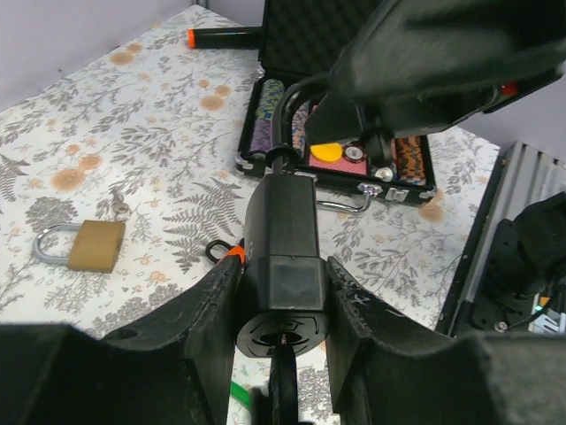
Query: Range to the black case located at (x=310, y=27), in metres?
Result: Maybe 0.63 metres.
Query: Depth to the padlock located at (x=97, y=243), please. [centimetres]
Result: 46 centimetres from the camera.
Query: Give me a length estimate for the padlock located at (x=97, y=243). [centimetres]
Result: It's 10 centimetres long.
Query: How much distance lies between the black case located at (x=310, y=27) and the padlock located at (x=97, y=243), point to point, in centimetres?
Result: Somewhere around 47 centimetres.
